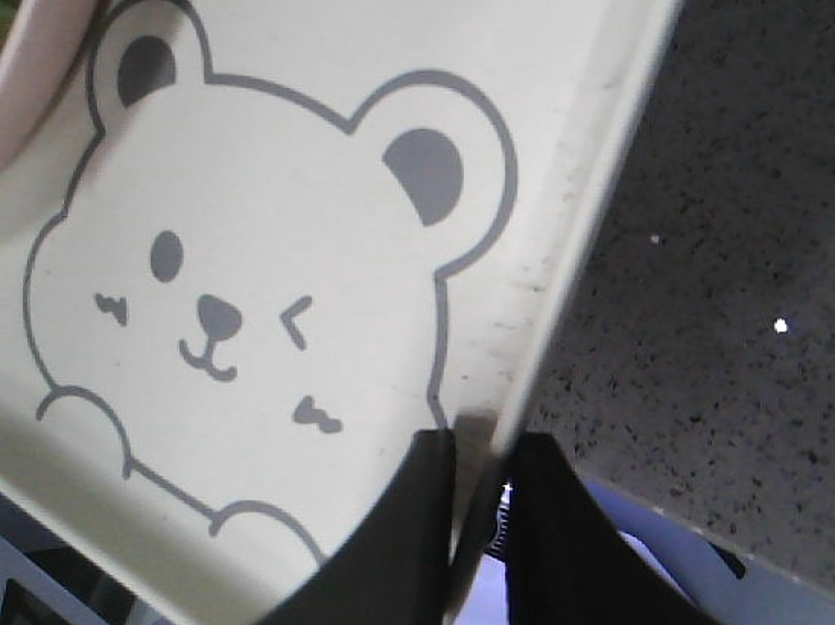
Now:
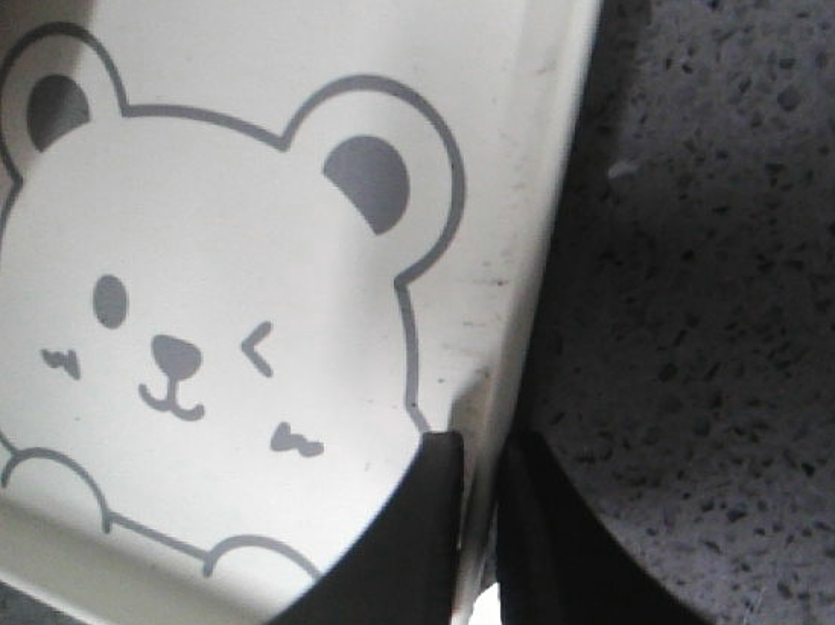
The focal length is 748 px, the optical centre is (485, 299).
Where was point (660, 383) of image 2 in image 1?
[817, 46]
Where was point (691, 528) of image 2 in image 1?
[822, 114]
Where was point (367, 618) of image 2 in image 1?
on the gripper
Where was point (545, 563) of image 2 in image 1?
on the gripper
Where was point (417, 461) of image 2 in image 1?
on the gripper
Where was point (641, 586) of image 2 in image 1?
on the gripper
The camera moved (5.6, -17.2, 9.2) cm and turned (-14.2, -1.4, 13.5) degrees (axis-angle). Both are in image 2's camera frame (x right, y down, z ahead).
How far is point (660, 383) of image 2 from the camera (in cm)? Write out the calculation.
Same point in image 1: (817, 46)
Lens distortion: small
Without the rotation = (817, 46) rotated by (14.2, 1.4, -13.5) degrees = (786, -277)
Shift in y = -277 − 383 = -660 px
Pixels from centre = -277 − 299 = -576 px
Depth = (focal length × move down − pixels from centre × move ahead) / shift = (748 × (-17.2) − (-576) × 9.2) / (-660) = (-12865.6 − (-5299.2)) / (-660) = -7566.4 / (-660) = 11.5 cm
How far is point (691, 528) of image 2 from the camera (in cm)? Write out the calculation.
Same point in image 1: (822, 114)
Lens distortion: small
Without the rotation = (822, 114) rotated by (14.2, 1.4, -13.5) degrees = (802, -192)
Shift in y = -192 − 528 = -720 px
Pixels from centre = -192 − 299 = -491 px
Depth = (focal length × move down − pixels from centre × move ahead) / shift = (748 × (-17.2) − (-491) × 9.2) / (-720) = (-12865.6 − (-4517.2)) / (-720) = -8348.4 / (-720) = 11.6 cm
